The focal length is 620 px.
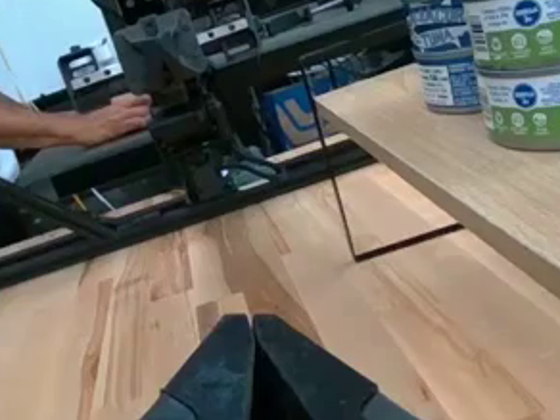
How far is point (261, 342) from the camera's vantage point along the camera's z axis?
0.09m

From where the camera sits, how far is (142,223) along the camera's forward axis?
773 mm

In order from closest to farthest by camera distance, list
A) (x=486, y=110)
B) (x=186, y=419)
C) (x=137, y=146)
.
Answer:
(x=186, y=419)
(x=486, y=110)
(x=137, y=146)

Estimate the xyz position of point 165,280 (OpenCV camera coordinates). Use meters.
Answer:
(-0.117, 0.072, 0.624)

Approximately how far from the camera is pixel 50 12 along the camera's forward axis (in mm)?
2906

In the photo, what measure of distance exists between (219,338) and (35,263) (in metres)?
0.73

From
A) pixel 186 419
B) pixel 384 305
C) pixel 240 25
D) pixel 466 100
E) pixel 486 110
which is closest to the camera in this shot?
pixel 186 419

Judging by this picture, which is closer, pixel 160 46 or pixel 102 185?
pixel 160 46

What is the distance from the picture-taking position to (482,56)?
0.27 metres

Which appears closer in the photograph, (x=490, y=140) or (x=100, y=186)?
(x=490, y=140)

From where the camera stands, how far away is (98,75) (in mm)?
590

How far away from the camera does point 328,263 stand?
563 millimetres

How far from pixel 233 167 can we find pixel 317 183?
0.12m

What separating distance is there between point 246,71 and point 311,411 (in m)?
0.99

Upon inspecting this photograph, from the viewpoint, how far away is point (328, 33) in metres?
1.01

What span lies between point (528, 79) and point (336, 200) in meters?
0.46

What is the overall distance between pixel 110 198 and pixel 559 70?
851mm

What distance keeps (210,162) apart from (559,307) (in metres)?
0.45

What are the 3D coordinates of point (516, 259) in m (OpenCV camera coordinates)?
(0.075, 0.016, 0.211)

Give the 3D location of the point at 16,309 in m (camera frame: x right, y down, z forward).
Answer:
(-0.296, 0.112, 0.665)

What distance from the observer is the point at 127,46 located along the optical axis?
54.4 centimetres

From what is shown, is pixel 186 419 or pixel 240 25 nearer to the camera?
pixel 186 419

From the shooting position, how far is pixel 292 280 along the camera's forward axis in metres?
0.55
